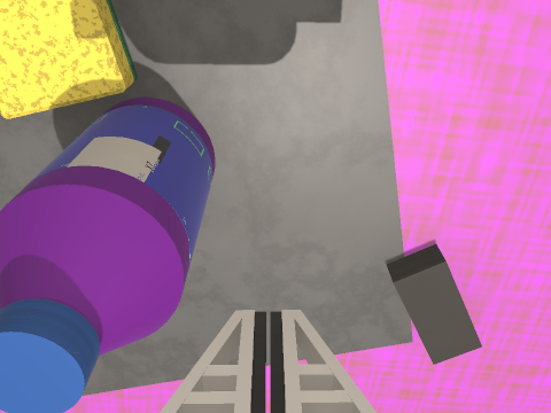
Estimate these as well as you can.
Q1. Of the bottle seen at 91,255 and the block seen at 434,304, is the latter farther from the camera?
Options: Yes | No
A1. Yes

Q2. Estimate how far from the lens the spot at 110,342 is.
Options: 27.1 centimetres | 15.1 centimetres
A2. 15.1 centimetres

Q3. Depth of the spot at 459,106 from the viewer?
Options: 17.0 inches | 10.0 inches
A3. 10.0 inches

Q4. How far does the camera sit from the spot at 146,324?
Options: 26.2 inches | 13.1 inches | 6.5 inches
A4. 6.5 inches

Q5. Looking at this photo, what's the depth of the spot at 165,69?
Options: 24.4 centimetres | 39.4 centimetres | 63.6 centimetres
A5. 24.4 centimetres

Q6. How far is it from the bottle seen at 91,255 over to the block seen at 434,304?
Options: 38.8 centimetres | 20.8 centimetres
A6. 20.8 centimetres

